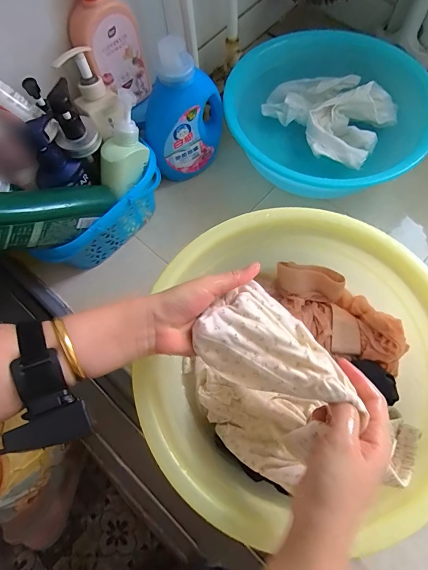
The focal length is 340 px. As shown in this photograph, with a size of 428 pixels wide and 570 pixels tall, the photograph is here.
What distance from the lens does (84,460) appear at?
0.662 m

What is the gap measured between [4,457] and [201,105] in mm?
549

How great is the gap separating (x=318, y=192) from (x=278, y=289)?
0.198m

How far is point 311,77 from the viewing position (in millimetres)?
665

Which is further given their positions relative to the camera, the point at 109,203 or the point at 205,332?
the point at 109,203

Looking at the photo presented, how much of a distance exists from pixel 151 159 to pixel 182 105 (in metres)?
0.096

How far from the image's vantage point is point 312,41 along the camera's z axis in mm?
626

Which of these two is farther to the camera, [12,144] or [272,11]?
[272,11]

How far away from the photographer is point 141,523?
0.645m

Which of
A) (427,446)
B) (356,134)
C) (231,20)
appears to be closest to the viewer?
(427,446)

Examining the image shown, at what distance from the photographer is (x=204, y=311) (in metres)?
0.341

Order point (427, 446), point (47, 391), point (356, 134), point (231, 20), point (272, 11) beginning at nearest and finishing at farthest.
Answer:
point (47, 391), point (427, 446), point (356, 134), point (231, 20), point (272, 11)

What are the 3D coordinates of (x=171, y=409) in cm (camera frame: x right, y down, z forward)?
(-5.4, 16.1, 43.4)

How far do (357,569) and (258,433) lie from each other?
0.758 ft

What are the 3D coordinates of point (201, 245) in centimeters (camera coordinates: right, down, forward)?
(-1.7, -5.3, 44.8)

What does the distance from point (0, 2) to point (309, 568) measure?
656mm

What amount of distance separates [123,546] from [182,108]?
0.788m

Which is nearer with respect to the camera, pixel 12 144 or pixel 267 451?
pixel 267 451

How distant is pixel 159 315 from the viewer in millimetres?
317

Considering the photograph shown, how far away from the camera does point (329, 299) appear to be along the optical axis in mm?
505

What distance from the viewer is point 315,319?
1.629ft

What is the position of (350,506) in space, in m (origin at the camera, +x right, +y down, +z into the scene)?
(0.098, 0.160, 0.243)

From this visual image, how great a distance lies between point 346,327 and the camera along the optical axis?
1.585ft
